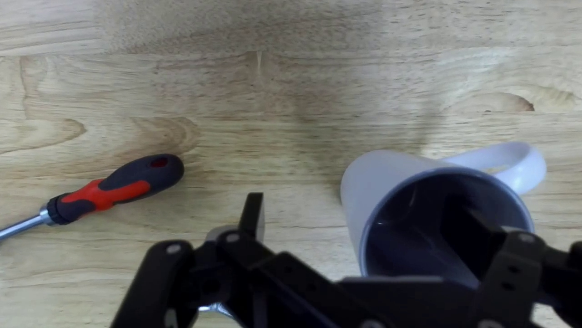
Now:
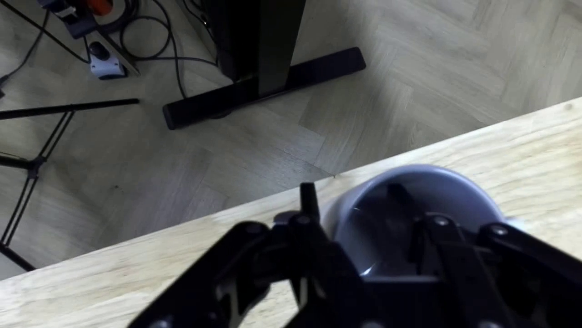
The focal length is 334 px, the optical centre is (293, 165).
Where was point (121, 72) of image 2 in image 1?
out of view
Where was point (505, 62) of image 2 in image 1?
out of view
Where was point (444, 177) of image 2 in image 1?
moved
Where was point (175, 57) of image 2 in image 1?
out of view
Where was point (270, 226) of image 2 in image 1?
on the gripper
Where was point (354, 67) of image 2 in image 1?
out of view
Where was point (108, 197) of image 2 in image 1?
out of view
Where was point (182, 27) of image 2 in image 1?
out of view
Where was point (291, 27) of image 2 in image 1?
out of view
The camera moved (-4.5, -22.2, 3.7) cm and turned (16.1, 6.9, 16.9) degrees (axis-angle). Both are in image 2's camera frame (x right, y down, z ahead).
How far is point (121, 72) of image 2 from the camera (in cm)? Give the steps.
Same point in image 1: out of view, so can't triangulate
Depth by eye ≈ 91.2 cm
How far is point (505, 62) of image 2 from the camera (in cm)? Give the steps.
Same point in image 1: out of view, so can't triangulate
Depth by eye ≈ 109.2 cm
